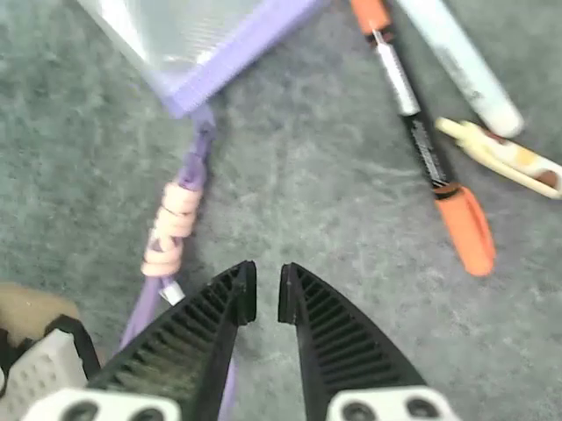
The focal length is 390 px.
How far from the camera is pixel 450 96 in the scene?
6.73 inches

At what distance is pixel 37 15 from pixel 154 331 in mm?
154

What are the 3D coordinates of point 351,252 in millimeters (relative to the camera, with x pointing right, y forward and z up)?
(30, 192, -20)

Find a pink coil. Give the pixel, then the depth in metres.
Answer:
[171, 231], 0.183 metres

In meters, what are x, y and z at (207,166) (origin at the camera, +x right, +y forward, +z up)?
(-0.038, 0.183, 0.021)

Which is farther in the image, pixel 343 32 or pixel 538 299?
pixel 538 299

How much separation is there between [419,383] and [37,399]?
0.730ft

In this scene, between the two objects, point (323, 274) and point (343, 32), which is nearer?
point (343, 32)

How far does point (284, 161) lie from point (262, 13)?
0.061m

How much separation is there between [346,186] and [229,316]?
94 mm

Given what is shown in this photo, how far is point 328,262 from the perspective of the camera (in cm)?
19.4

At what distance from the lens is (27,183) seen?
18.9 cm

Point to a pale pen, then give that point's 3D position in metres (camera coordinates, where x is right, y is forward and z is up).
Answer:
[462,61], at (0.070, 0.162, 0.061)

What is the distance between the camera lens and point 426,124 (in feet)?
0.560

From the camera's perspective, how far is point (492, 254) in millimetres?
183

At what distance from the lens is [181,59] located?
171 millimetres

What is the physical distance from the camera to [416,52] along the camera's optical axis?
167mm

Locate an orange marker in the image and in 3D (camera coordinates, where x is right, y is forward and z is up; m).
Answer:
(426, 159), at (0.060, 0.173, 0.023)

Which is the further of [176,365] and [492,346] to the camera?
[492,346]

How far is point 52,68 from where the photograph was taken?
174 mm
